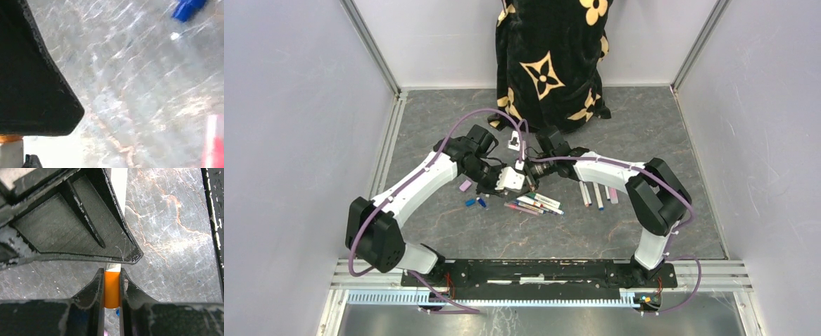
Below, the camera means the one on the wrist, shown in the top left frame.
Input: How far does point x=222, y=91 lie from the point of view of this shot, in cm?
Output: 23.6
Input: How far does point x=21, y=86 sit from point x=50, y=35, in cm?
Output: 22.3
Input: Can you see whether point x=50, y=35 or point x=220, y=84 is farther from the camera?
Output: point x=50, y=35
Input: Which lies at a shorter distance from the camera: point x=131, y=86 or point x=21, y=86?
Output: point x=21, y=86
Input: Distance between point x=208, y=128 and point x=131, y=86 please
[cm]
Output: 6.4
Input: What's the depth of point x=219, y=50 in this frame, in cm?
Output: 24.1
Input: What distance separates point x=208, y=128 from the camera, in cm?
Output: 23.1
